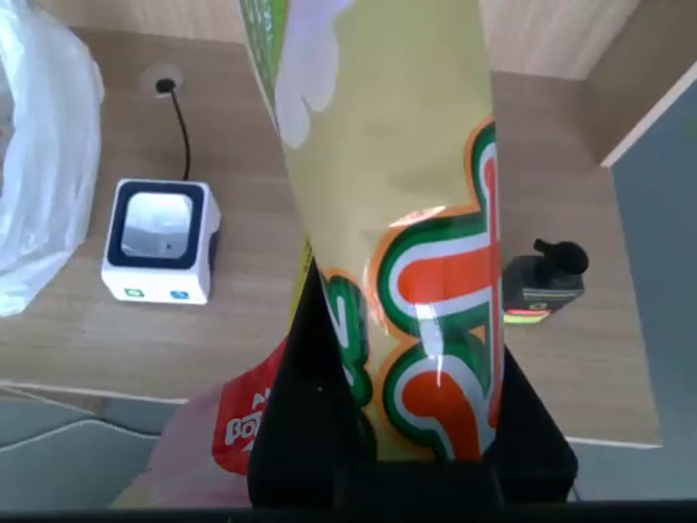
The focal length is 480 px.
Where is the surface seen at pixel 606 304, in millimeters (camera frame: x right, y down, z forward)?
(292, 49, 542)

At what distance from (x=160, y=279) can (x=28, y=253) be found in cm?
12.5

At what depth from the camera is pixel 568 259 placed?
1.365 feet

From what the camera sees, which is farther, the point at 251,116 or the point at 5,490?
the point at 5,490

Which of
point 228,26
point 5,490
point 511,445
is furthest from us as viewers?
point 5,490

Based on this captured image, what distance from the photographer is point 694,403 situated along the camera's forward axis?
4.368ft

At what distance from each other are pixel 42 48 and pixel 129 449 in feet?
2.952

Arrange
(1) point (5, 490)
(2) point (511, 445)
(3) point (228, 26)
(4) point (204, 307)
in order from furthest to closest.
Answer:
(1) point (5, 490) > (3) point (228, 26) > (4) point (204, 307) > (2) point (511, 445)

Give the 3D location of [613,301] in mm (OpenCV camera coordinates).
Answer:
(302, 46, 544)

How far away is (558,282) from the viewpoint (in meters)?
0.425

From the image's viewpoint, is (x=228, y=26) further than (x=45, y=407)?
No

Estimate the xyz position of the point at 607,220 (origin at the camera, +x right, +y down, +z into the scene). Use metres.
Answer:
(0.318, -0.051, 0.586)

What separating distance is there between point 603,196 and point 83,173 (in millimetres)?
608

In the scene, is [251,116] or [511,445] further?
[251,116]

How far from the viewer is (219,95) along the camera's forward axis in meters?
0.603

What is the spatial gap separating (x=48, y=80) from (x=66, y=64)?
35 millimetres

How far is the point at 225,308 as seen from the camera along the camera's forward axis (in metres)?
0.492

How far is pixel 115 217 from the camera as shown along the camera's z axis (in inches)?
17.84

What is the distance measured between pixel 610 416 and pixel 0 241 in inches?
23.86

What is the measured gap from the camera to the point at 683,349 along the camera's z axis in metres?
1.389

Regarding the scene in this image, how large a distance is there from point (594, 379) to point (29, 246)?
1.905 feet

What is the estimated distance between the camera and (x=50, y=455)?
102.6cm

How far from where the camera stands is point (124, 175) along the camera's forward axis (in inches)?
21.45
